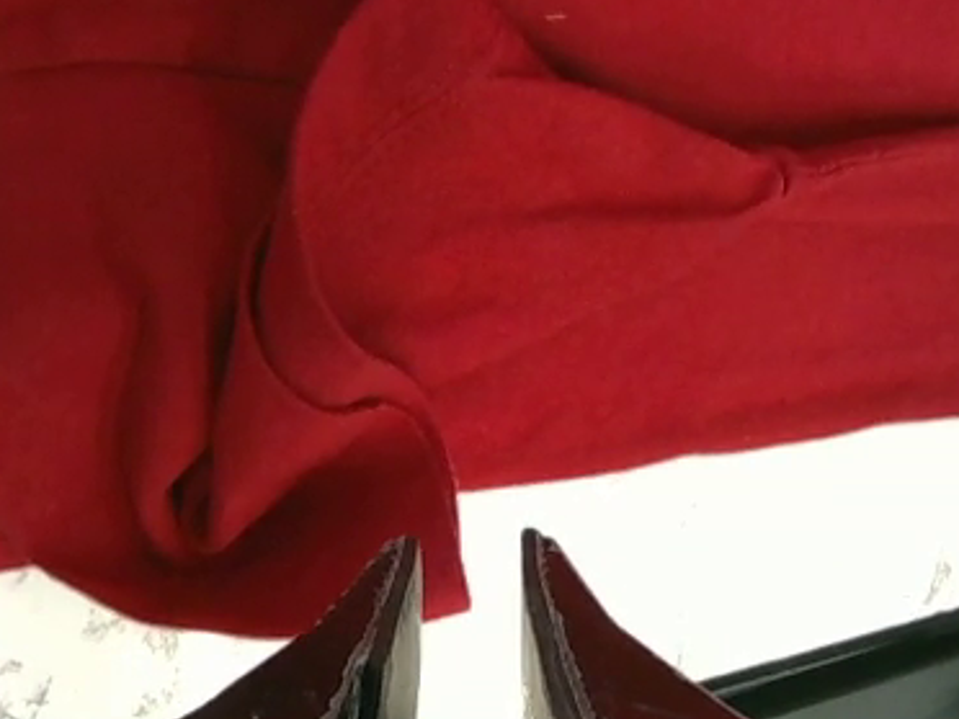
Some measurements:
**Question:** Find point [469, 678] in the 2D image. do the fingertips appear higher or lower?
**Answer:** Higher

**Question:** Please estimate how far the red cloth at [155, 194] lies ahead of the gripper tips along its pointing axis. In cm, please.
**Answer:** Approx. 6.9 centimeters

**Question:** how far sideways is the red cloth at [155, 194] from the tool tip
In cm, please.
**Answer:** Left: 5.6 centimeters

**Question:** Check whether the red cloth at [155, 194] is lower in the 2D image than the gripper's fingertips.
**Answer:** No

